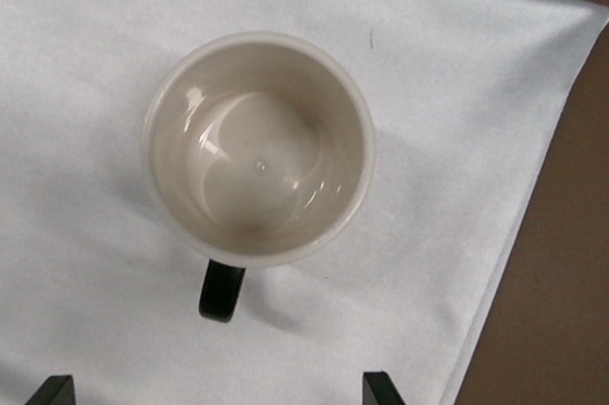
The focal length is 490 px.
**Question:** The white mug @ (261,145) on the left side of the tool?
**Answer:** nope

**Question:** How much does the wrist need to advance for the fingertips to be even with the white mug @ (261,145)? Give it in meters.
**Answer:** That'd be 0.127 m.

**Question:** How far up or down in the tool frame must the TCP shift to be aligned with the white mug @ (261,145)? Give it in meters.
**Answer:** You'd move 0.079 m up.

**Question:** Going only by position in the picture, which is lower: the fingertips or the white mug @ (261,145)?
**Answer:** The fingertips are lower in the picture.

